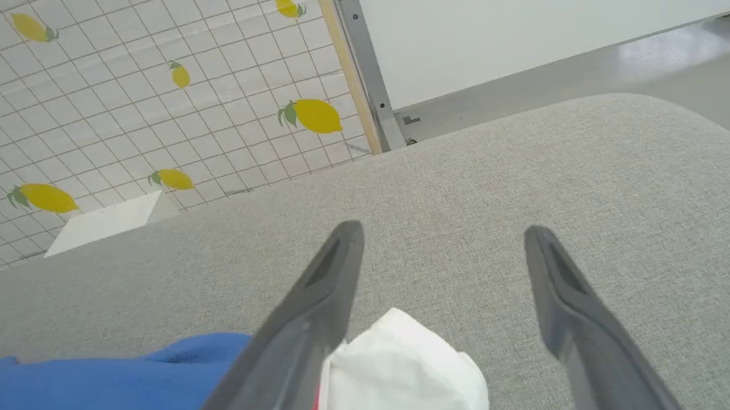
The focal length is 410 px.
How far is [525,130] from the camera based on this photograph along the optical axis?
350 millimetres

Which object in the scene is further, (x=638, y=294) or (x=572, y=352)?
(x=638, y=294)

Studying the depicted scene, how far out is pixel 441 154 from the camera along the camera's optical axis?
0.353 metres

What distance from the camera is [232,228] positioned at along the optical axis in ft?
1.188

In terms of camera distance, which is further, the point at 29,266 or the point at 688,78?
the point at 688,78

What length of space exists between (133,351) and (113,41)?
0.675 metres

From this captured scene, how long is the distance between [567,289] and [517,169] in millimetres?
243

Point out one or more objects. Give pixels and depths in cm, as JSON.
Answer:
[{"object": "lemon-patterned screen", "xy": [107, 90], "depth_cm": 80.9}]

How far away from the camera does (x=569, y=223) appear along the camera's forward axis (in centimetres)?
24.8

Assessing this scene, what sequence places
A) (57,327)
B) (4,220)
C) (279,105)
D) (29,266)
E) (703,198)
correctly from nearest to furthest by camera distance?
(703,198) → (57,327) → (29,266) → (279,105) → (4,220)

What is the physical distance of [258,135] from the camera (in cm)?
88.3

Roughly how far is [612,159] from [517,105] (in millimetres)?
803

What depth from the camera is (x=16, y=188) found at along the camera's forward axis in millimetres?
921

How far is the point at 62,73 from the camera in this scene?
784 mm

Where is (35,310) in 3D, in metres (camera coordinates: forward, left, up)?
(0.354, 0.257, -0.083)

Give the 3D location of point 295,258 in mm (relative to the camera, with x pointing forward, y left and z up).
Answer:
(300, 47, -38)

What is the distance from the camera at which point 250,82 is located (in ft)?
2.672

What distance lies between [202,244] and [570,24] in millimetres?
1003
